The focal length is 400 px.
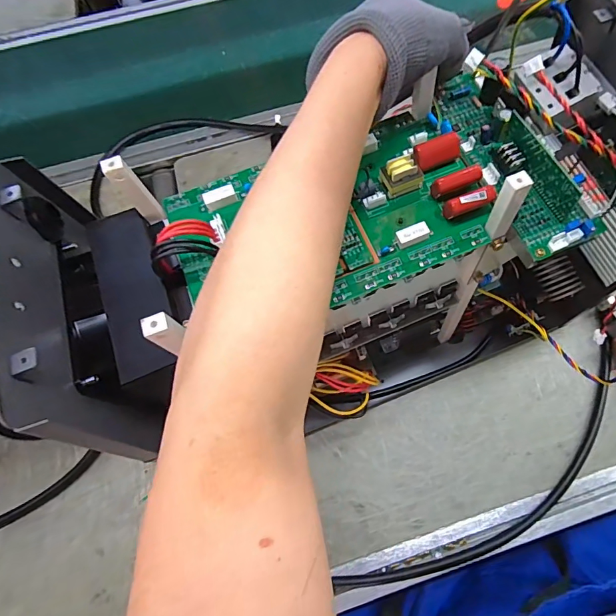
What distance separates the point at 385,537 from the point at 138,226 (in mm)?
388

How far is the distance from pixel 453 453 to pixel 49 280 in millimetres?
410

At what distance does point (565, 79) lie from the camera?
27.8 cm

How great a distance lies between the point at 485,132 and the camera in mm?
289

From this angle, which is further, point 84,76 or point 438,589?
point 84,76

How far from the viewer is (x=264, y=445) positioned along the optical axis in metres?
0.157

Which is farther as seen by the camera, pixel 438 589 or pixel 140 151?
pixel 140 151

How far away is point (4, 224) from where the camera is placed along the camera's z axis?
264 mm

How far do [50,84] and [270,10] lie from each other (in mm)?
400

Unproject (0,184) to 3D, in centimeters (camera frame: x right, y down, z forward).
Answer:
(-18.4, -7.6, 27.5)

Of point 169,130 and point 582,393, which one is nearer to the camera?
point 582,393

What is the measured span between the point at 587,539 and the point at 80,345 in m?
0.566

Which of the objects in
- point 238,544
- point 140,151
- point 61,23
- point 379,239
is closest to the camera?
point 238,544

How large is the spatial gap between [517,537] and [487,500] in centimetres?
4.5

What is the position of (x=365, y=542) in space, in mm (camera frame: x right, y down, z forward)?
(66, 254, 423)

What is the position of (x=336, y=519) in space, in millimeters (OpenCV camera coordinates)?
(36, 236, 440)

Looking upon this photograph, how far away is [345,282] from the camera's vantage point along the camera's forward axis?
0.265 meters

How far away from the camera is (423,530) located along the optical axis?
1.368ft

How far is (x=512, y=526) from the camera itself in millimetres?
400

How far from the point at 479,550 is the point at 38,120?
2.996 feet

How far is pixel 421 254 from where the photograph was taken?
263 millimetres

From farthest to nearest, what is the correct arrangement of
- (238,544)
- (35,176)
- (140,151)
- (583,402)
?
(140,151) > (583,402) > (35,176) > (238,544)

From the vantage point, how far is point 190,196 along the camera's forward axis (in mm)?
313
